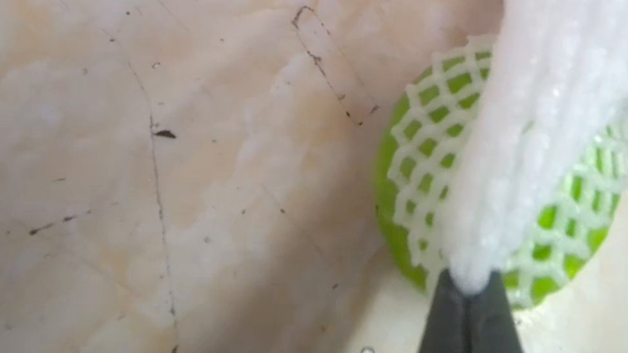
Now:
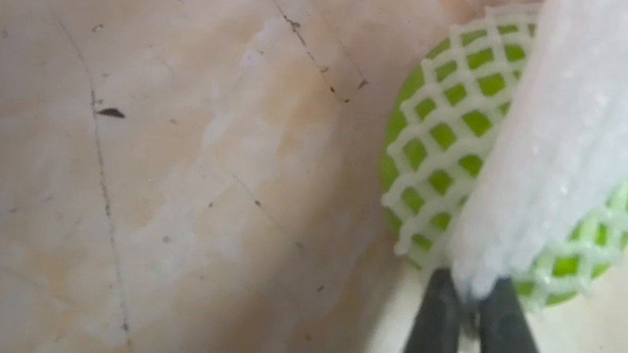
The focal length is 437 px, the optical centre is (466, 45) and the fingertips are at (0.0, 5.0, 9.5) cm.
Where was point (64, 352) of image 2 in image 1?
[125, 329]
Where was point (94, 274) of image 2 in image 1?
[148, 266]
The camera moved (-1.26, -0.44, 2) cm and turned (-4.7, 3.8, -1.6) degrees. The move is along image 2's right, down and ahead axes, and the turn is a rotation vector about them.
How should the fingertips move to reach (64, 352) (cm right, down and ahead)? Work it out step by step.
Match in image 1: (125, 329)
Lens distortion: small
With the camera's turn undone = (125, 329) rotated by (4.7, -3.8, 1.6) degrees = (87, 284)
Shift in y = 284 - 352 = -68 px
Pixels from centre = 284 - 45 = 239 px
Depth = (focal length * move down - pixels from centre * move ahead) / shift = (437 * (-0.44) - 239 * 2) / (-68) = (-192.28 - 478) / (-68) = -670.28 / (-68) = 9.9 cm
Right of the camera ≈ -9.1 cm
Down from the camera ≈ 6.5 cm
Offset = (right, down, depth) - fingertips = (-9.1, 6.5, 9.9) - (0.0, 5.0, 9.5) = (-9.1, 1.5, 0.4) cm
Would closing now pinch that exact spot? no
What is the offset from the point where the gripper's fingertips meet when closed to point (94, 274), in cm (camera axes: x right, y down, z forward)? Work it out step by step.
Match in image 1: (148, 266)
Lens distortion: small
With the camera's turn undone = (148, 266) rotated by (4.7, -3.8, 1.6) degrees = (109, 223)
Shift in y = 223 - 274 = -51 px
Pixels from centre = 223 - 45 = 178 px
Depth = (focal length * move down - pixels from centre * move ahead) / shift = (437 * (-0.44) - 178 * 2) / (-51) = (-192.28 - 356) / (-51) = -548.28 / (-51) = 10.8 cm
Right of the camera ≈ -9.3 cm
Down from the camera ≈ 5.3 cm
Offset = (right, down, depth) - fingertips = (-9.3, 5.3, 10.8) - (0.0, 5.0, 9.5) = (-9.3, 0.3, 1.3) cm
Would closing now pinch that exact spot? no
